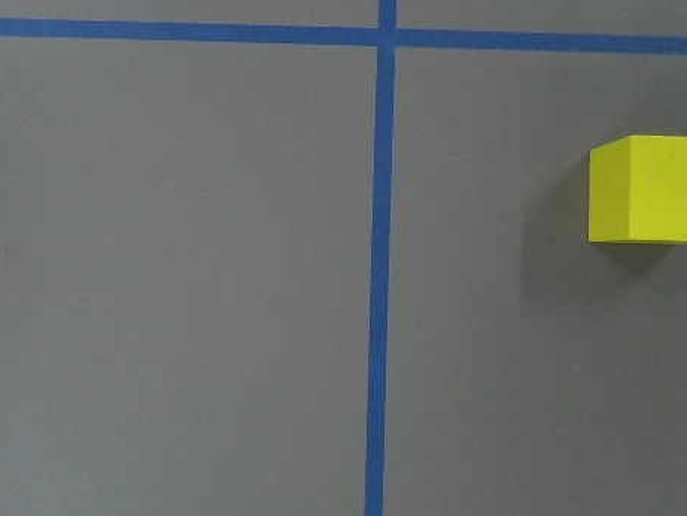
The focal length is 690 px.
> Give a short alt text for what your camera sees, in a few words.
Yellow block on taped grey surface
> From the camera, how far is the surface at [243, 364] in cm?
37.8
> What's the depth of the surface at [81, 214] in this frame in cm?
37.0
> Estimate depth: the yellow block @ [660, 188]. Report lengths in cm.
34.1
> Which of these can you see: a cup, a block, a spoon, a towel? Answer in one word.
block
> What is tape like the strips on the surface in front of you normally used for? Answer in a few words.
marking or masking areas
> Give the depth of the surface at [578, 454] relative to the camera. Report lengths in cm.
39.2
